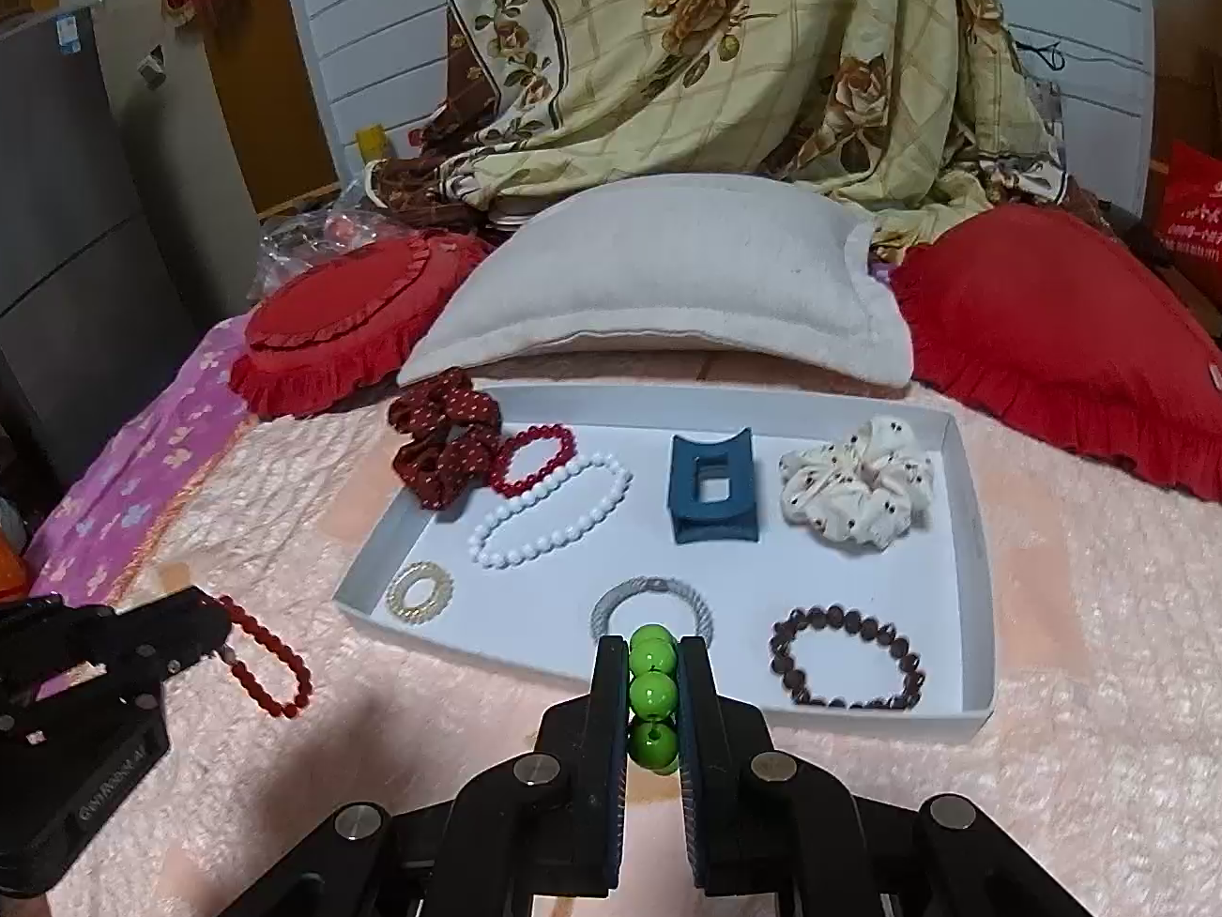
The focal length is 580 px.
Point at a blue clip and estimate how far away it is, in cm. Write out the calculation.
Pixel: (734, 516)
Endpoints: (668, 490), (754, 484)
Apparent span = √((754 − 668)² + (490 − 484)²) = 86 px
Actual span ≈ 4.7 cm
Distance from the camera = focal length × actual span ÷ apparent span = 580 × 4.7 ÷ 86 = 31.7 cm
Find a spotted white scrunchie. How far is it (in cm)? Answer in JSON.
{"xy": [859, 491], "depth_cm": 29.0}
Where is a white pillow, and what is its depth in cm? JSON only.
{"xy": [650, 263], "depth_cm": 40.8}
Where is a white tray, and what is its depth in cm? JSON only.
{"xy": [520, 618], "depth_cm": 30.6}
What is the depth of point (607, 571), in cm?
32.0
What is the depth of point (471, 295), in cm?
47.4
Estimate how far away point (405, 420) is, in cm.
35.4
